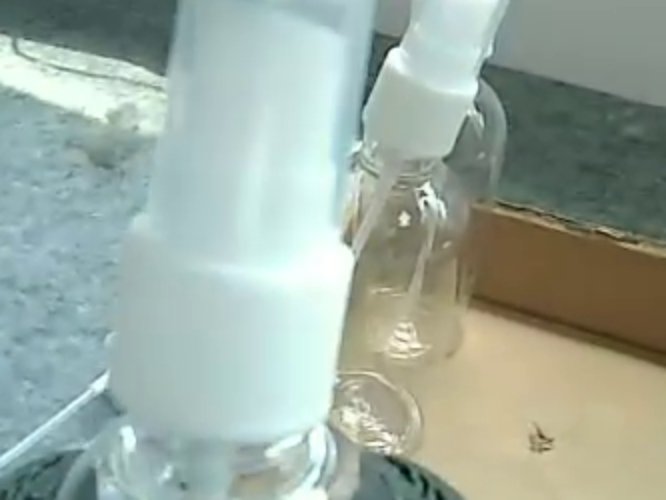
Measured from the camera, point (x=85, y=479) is 10.4 cm away.
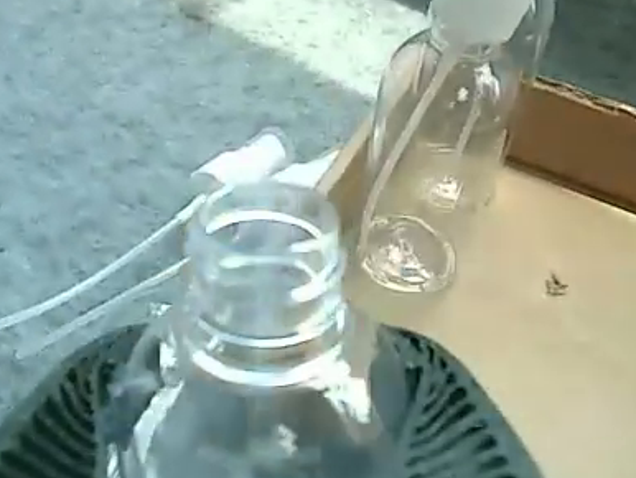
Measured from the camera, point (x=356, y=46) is 36.6 cm away.
